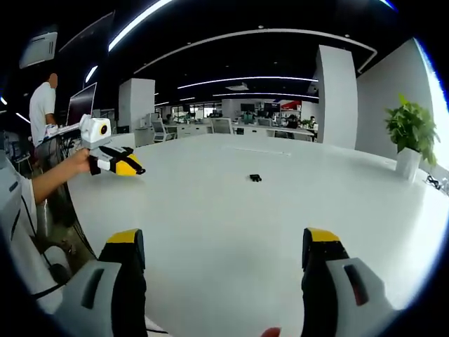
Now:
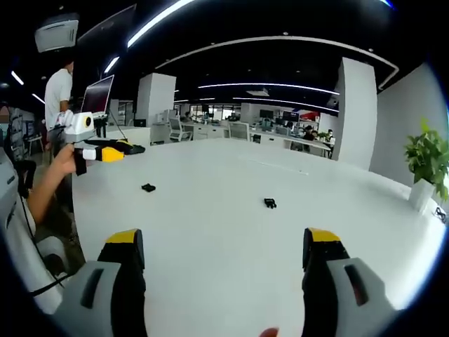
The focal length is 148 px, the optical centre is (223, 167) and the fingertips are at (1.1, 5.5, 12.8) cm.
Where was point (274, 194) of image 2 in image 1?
[260, 172]
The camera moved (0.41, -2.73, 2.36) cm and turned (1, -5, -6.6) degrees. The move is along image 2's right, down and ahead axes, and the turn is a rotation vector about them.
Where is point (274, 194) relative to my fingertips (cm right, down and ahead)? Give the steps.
In image 1: (260, 172)
Lens distortion: too large to triangulate
Estimated depth ≈ 33.1 cm
Right of the camera ≈ 12.1 cm
Down from the camera ≈ 6.3 cm
Offset = (right, down, depth) - fingertips = (12.1, 6.3, 33.1) - (1.1, 5.5, 12.8) = (11.0, 0.8, 20.3) cm
Between the fingers? no
